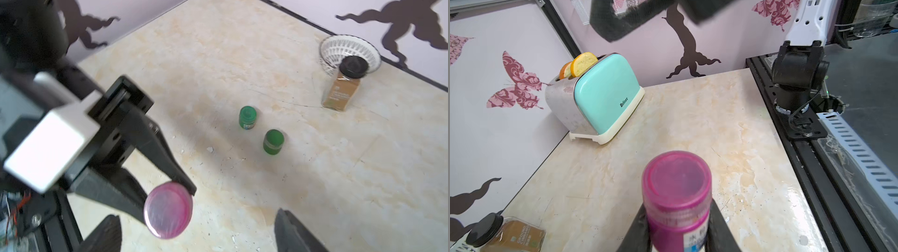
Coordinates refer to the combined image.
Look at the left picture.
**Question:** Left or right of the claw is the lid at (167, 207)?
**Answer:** left

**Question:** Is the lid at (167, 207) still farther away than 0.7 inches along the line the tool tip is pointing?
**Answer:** yes

